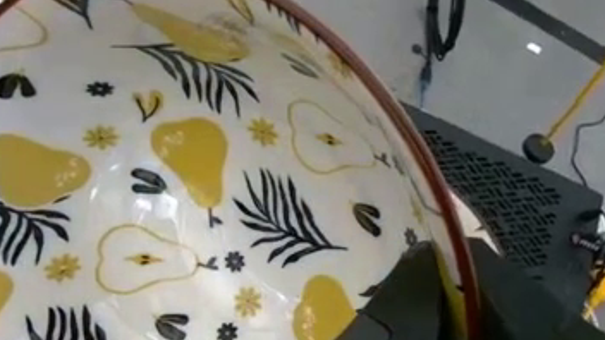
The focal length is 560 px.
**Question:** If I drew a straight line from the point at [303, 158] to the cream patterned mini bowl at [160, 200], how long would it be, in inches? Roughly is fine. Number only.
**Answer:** 2

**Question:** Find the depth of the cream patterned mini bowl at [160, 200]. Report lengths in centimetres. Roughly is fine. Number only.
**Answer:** 17

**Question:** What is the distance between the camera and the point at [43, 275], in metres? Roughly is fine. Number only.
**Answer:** 0.17

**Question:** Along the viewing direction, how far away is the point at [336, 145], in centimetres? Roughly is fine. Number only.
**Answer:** 14

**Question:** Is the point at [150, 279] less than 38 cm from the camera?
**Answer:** yes

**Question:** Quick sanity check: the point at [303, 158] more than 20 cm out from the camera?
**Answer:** no

